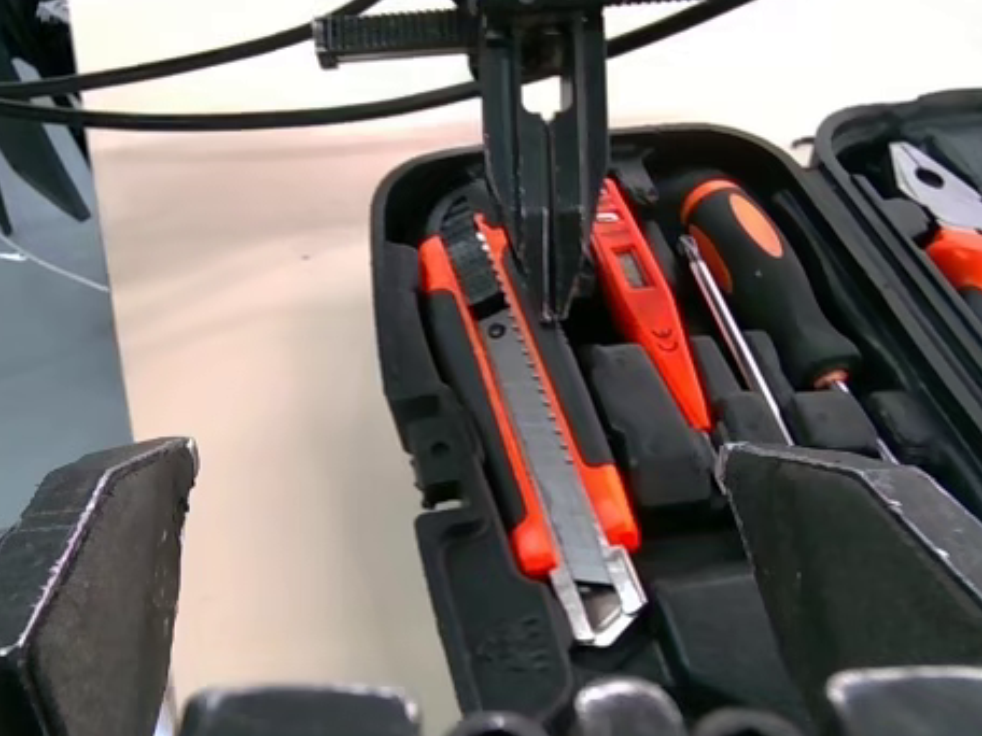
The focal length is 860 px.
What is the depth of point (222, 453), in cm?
23.8
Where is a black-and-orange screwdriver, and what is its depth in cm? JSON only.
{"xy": [761, 274], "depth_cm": 24.6}
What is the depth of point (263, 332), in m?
0.27
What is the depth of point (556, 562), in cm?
19.3
